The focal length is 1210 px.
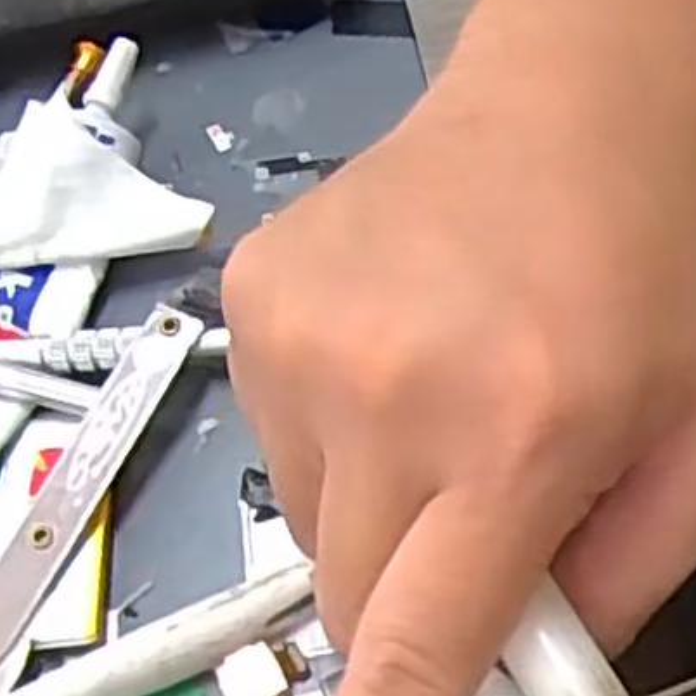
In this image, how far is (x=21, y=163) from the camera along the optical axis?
1.107 ft

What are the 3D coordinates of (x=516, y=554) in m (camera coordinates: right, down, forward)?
(0.028, 0.034, 0.202)

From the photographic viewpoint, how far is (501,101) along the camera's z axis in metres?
0.239

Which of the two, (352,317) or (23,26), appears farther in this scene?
(23,26)

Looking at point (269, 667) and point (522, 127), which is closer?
point (522, 127)

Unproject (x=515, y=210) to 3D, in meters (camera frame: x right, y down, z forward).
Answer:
(0.030, -0.025, 0.215)

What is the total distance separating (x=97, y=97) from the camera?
1.140ft

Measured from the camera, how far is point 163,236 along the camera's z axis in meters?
0.325

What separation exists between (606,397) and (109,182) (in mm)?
180

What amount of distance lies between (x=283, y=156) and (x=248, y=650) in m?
0.150

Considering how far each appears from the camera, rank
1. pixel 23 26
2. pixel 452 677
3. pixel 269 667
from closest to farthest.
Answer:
pixel 452 677
pixel 269 667
pixel 23 26

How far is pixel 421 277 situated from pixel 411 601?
0.179 feet

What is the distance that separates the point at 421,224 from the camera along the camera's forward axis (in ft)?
0.717

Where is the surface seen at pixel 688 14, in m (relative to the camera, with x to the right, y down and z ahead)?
(0.071, -0.070, 0.251)

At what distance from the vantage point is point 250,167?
0.353 metres

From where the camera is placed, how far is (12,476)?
0.991 feet

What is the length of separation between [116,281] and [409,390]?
15.7cm

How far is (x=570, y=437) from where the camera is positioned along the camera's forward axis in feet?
0.648

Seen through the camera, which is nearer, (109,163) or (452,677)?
(452,677)

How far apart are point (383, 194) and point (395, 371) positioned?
0.147ft

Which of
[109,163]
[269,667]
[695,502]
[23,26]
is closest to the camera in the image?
[695,502]

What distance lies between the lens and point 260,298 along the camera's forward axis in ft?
0.731

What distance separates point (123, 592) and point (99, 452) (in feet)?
0.110
